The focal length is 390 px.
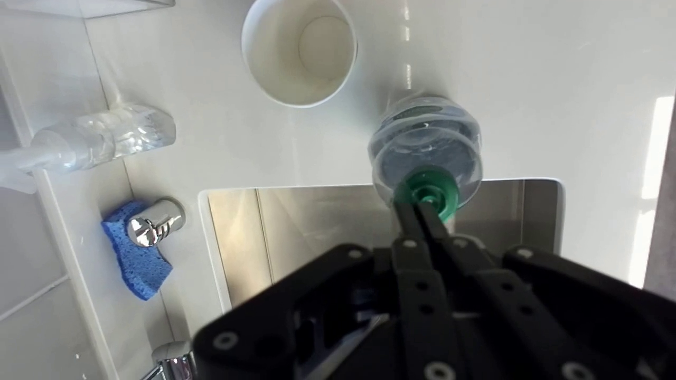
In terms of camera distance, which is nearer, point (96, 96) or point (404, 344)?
point (404, 344)

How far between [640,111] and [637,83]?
0.085 feet

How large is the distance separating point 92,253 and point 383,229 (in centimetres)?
40.7

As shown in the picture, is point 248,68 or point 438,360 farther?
point 248,68

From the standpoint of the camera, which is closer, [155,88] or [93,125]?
[93,125]

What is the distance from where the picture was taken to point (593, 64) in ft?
1.163

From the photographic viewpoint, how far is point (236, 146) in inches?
17.66

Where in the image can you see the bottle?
(422,126)

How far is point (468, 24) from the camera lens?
0.363 m

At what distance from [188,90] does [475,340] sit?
16.86 inches

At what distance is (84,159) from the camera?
357mm

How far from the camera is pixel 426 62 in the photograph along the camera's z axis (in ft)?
1.246

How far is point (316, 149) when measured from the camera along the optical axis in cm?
43.1

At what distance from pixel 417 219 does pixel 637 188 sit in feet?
1.149

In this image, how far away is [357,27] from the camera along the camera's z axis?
38.1cm

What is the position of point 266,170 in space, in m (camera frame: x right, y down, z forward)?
(-0.087, -0.025, 0.451)

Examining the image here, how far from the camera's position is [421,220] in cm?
14.8

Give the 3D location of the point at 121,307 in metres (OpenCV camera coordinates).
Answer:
(-0.269, 0.143, 0.476)
